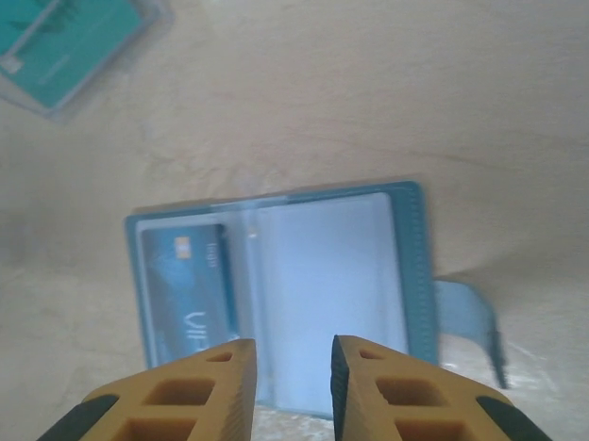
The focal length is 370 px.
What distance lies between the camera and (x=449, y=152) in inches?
5.70

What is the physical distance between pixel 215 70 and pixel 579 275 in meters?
0.18

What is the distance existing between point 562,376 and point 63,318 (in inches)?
10.96

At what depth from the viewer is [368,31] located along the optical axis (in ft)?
0.50

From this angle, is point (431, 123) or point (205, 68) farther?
point (205, 68)

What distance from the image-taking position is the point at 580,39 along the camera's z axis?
126 mm

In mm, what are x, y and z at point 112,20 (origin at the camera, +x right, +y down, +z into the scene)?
(-92, -101, 186)

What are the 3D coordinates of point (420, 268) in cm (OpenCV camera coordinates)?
(5.0, 1.9, 14.8)

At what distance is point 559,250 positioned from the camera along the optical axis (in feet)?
0.44

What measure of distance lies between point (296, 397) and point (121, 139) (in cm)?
16.9

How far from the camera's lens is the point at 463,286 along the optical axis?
0.473 feet

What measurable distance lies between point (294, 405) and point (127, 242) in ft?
0.42

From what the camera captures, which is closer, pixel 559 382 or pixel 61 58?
pixel 559 382

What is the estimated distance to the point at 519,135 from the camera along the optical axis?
0.442ft

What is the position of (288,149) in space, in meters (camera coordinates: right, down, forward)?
(-0.003, -0.033, 0.172)

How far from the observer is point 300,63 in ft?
0.55

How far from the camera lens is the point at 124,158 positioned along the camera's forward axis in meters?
0.21

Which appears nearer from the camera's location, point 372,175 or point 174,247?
point 372,175

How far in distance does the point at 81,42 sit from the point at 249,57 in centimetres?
9.3

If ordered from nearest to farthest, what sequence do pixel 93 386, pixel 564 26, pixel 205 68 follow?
pixel 564 26, pixel 205 68, pixel 93 386

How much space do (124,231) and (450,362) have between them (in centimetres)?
18.5

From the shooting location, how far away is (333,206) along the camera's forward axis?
0.528 ft

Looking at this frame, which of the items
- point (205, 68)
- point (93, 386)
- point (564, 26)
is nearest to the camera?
point (564, 26)
